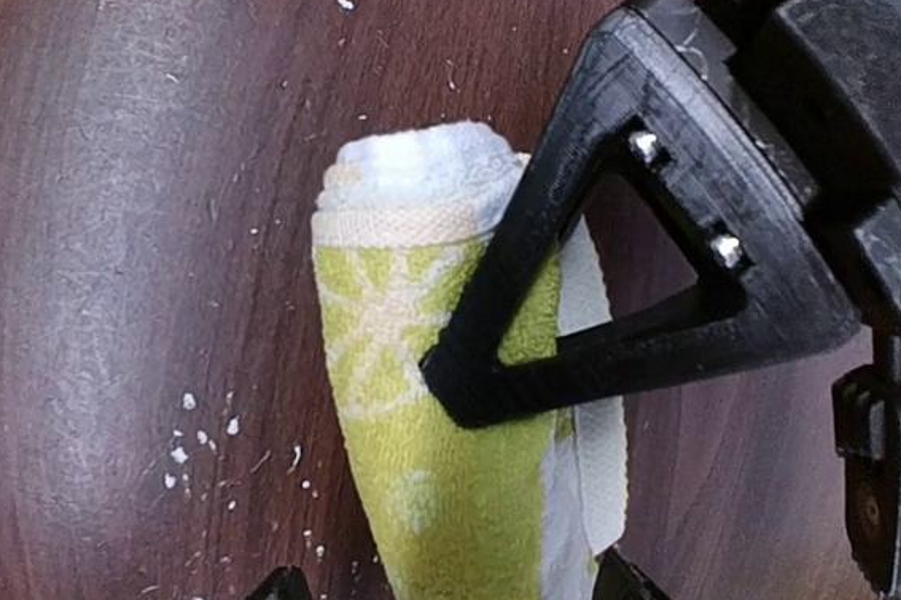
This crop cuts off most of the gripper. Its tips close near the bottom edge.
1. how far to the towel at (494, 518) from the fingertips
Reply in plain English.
Measured at the fingertips, my distance to the towel at (494, 518) is 0.7 inches.
